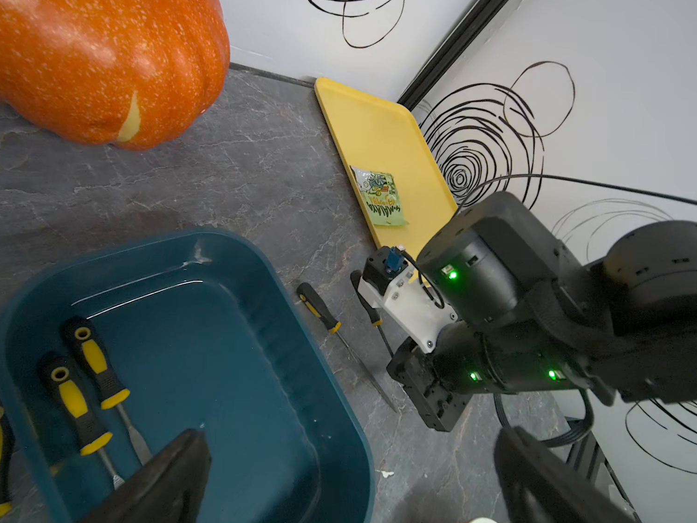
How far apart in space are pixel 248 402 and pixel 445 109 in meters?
0.684

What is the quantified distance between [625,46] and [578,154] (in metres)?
0.154

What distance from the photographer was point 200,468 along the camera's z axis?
0.091 m

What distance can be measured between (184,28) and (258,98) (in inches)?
8.20

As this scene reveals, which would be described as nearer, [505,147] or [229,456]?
[229,456]

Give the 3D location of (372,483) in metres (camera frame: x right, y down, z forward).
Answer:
(0.019, 0.157, 0.233)

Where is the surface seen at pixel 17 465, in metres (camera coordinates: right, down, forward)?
(-0.197, 0.113, 0.185)

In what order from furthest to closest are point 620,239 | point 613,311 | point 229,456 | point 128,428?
point 229,456 > point 128,428 > point 620,239 > point 613,311

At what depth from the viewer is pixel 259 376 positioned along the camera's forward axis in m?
0.281

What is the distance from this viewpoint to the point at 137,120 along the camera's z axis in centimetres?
24.6

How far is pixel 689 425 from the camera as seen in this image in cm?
49.4

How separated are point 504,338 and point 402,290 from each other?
9.2 cm

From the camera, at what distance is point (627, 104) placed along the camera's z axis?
49.2 cm

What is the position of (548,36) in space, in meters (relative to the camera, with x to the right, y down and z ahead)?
(0.354, -0.372, 0.550)

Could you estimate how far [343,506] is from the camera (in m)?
0.239

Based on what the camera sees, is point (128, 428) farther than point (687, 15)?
No

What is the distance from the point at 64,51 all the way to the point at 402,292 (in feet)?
0.913

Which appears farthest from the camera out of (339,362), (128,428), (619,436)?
(619,436)

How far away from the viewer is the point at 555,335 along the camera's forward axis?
6.45 inches

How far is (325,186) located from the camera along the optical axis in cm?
45.1

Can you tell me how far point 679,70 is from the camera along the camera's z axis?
17.60 inches

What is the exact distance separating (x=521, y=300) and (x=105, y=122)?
30.7cm

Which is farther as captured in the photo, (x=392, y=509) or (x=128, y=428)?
(x=392, y=509)
